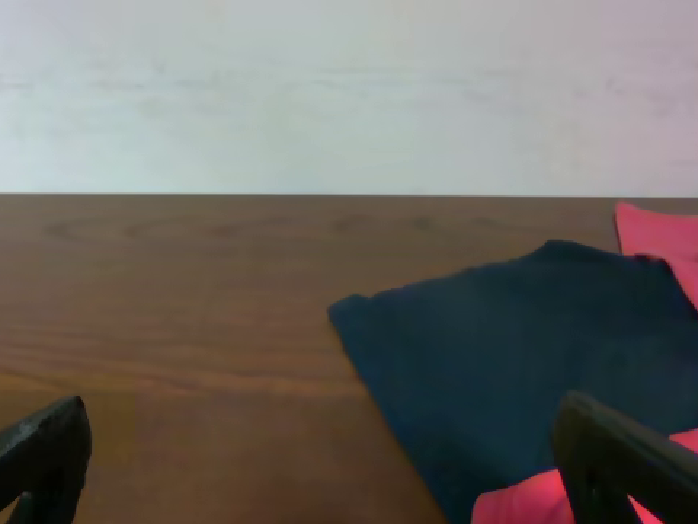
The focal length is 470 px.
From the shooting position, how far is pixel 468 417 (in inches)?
11.82

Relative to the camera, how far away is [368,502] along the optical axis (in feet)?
0.842

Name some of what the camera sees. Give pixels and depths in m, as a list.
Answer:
- plain white wall (291,88): 0.542 m

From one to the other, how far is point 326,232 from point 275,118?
156mm

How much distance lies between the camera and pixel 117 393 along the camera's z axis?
31.5 cm

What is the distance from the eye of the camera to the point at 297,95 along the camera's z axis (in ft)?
1.790

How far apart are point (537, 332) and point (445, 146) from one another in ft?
0.950

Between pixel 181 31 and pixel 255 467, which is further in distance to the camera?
pixel 181 31

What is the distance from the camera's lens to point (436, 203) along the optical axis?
0.590 meters

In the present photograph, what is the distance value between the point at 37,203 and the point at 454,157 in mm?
529

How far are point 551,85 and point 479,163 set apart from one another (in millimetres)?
114

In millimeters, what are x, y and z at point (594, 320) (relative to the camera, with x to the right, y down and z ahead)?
(173, 42, 346)

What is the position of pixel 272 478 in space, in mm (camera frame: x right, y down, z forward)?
(-44, 123, 267)

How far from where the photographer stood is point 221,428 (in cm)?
29.5

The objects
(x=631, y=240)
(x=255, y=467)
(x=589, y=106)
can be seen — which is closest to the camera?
(x=255, y=467)

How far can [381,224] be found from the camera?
53.8 centimetres

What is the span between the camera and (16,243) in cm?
48.6

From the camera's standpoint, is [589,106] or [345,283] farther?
[589,106]
